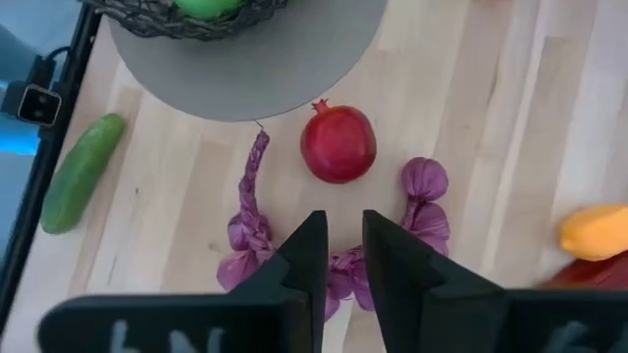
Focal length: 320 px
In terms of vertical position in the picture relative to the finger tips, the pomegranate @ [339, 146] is further up.
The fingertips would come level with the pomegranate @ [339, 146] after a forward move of 8.0 inches.
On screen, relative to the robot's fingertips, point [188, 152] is higher.
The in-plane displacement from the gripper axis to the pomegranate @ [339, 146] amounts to 0.5 inches to the right and 1.0 inches down.
